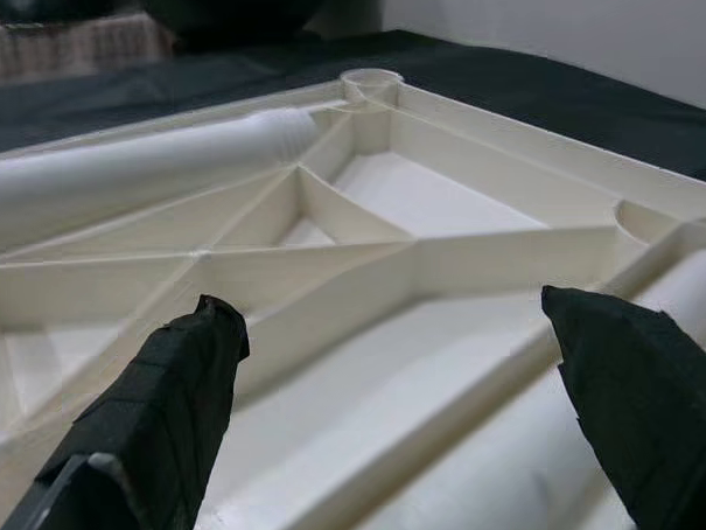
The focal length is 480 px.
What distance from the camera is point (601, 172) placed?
0.925 feet

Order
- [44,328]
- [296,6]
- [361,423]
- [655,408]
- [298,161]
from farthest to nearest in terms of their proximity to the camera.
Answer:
[296,6], [298,161], [44,328], [361,423], [655,408]

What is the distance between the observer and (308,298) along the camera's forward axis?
194 millimetres

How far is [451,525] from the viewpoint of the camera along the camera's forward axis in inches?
4.40

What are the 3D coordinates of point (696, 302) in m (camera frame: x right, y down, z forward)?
(0.134, 0.015, 0.180)

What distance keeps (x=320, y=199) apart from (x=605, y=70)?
1.448 feet

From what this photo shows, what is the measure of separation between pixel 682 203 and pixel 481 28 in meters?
0.510

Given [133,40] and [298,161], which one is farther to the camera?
[133,40]

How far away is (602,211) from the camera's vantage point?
0.250m

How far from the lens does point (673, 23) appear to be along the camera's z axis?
0.460 m

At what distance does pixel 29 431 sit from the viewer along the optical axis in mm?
138

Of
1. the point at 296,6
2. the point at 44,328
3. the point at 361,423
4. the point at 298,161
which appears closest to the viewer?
the point at 361,423

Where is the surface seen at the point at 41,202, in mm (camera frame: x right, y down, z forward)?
(-155, -31, 237)

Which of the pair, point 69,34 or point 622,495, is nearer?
point 622,495

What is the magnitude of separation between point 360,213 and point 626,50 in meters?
0.444

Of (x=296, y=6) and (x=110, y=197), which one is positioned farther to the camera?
(x=296, y=6)

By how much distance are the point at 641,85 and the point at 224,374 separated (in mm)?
575

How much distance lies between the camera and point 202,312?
9.4 centimetres

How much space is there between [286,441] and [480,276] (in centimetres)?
11.8

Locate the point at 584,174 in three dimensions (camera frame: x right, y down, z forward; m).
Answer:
(0.145, -0.057, 0.291)

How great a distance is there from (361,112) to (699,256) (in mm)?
248

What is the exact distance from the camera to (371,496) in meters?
0.126

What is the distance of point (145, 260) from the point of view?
212mm
